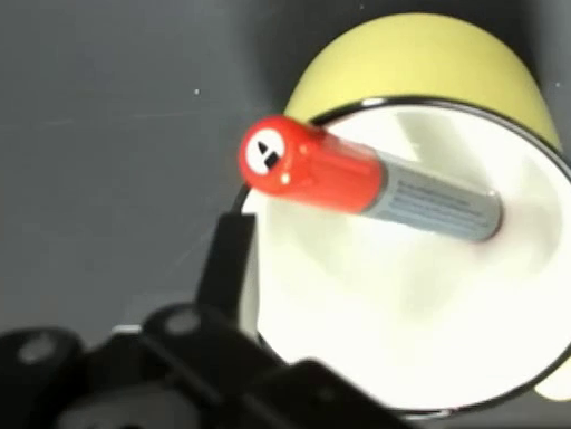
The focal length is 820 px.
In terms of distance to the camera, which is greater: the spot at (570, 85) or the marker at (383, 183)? The spot at (570, 85)
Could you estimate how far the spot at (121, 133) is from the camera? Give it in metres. ~0.299 metres
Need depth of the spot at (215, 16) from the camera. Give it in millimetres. ~270 millimetres
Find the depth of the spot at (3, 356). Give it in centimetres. ~10.8 centimetres
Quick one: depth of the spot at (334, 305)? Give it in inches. ~8.9 inches
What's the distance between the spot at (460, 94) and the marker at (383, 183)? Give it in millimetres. ~28 millimetres
